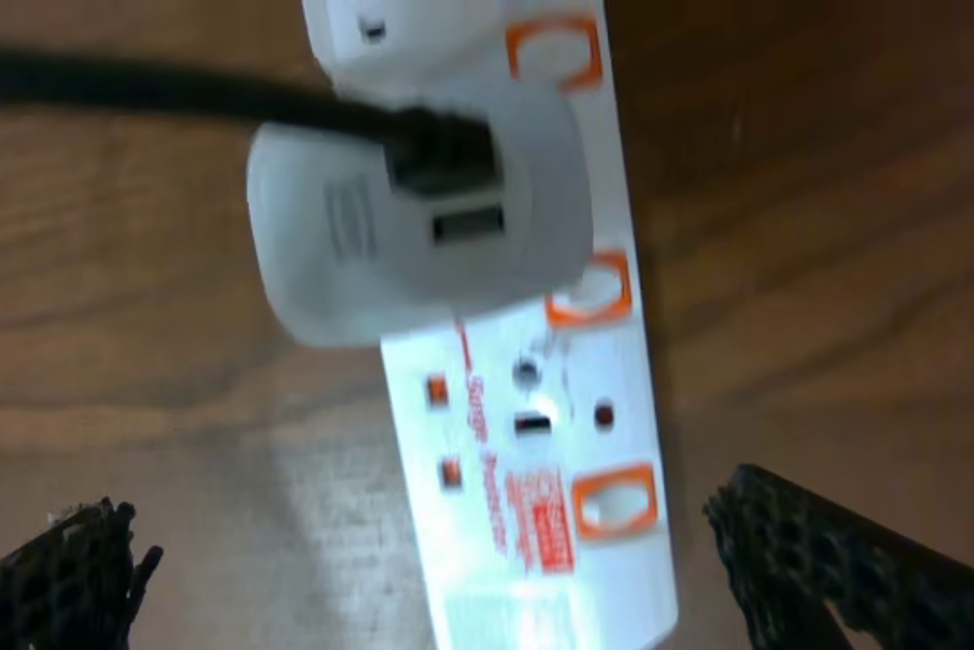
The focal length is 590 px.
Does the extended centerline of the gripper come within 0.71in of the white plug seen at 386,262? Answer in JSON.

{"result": false}

